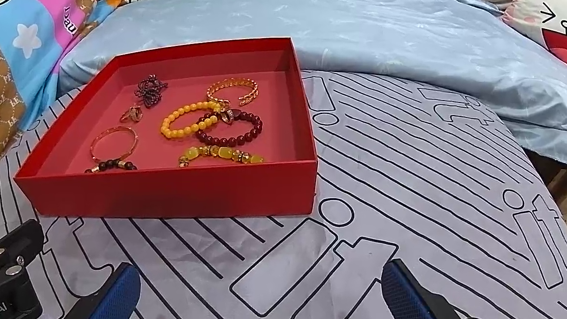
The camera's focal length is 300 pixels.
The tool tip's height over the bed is 50 millimetres.
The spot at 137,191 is 33 millimetres above the bed.
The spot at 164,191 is 32 millimetres above the bed.
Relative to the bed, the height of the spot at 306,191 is 27 millimetres.
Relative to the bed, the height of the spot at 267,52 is 29 millimetres.
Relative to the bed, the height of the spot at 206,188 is 33 millimetres.
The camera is 168 millimetres above the bed.
